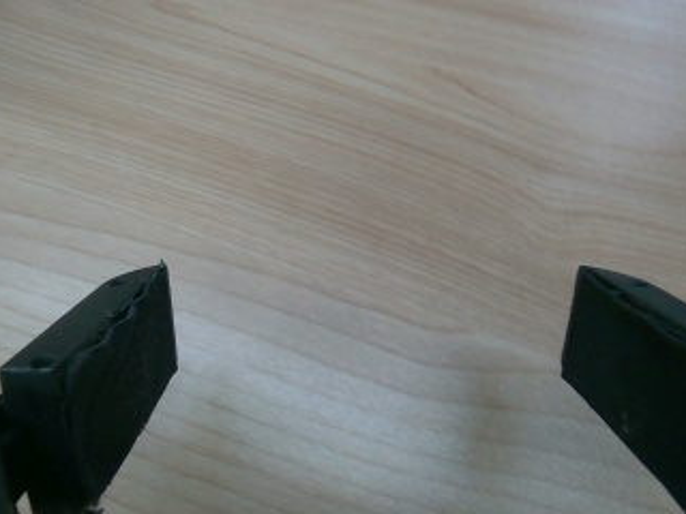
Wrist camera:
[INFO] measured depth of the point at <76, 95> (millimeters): 161
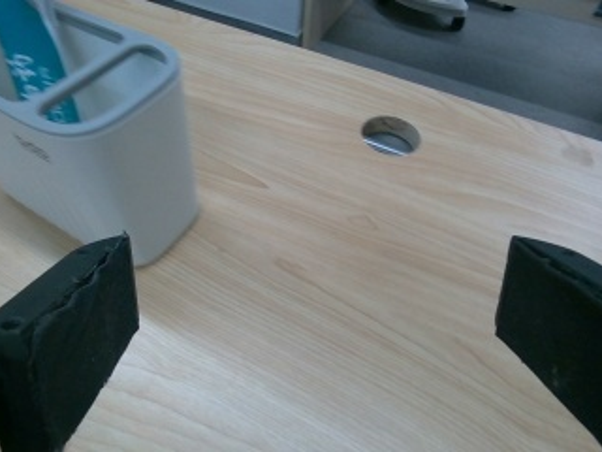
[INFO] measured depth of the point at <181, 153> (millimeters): 218
